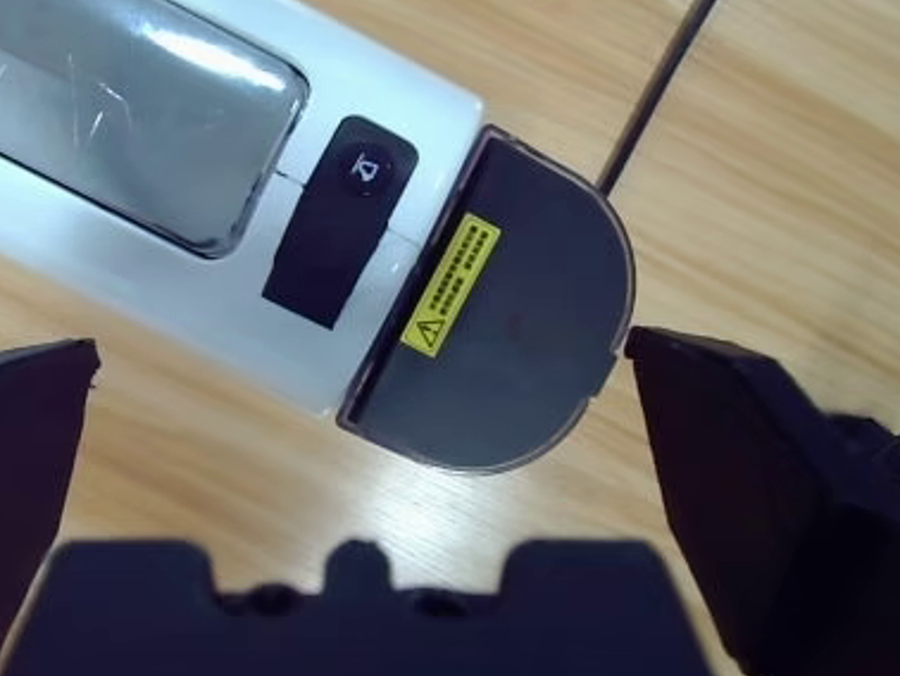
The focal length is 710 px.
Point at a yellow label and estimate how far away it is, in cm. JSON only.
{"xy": [451, 282], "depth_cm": 22.0}
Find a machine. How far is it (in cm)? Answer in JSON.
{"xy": [51, 136], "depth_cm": 16.6}
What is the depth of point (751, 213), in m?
0.387
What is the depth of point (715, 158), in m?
0.385
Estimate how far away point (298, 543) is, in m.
0.395
